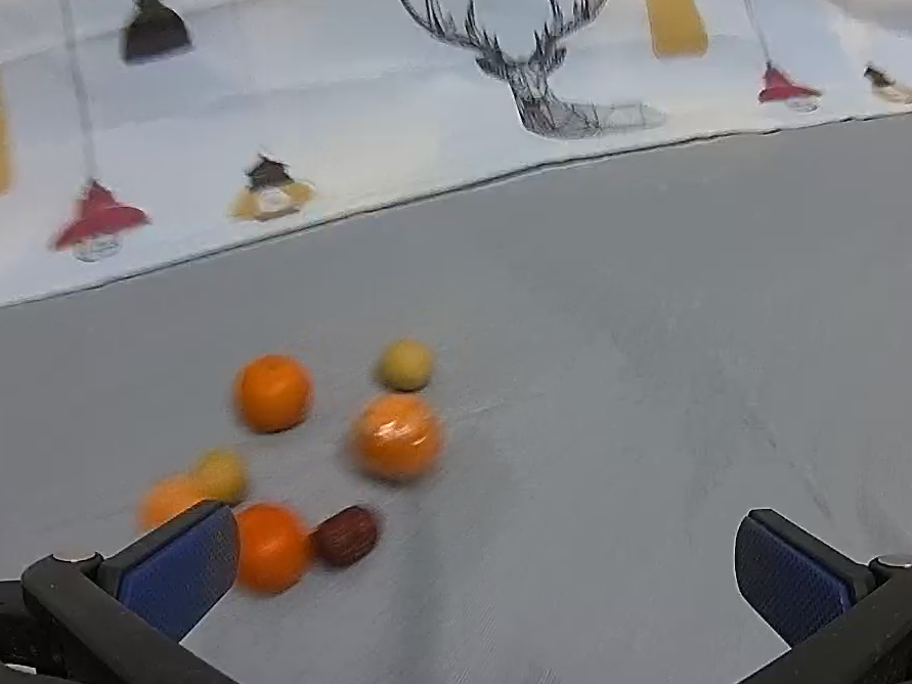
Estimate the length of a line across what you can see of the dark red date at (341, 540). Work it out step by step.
Actual size ≈ 3.1 cm
Endpoints: (315, 556), (380, 519)
Size in the image = √((380 - 315)² + (556 - 519)²) = 75 px
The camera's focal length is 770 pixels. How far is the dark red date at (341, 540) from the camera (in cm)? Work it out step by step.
Depth = focal length × actual size / size in the image = 770 × 3.1 / 75 = 31.8 cm
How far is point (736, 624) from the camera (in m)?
0.264
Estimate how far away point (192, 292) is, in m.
0.450
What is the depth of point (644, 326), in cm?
40.6
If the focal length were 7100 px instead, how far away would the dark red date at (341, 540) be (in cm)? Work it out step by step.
Depth = focal length × actual size / size in the image = 7100 × 3.1 / 75 = 293.5 cm
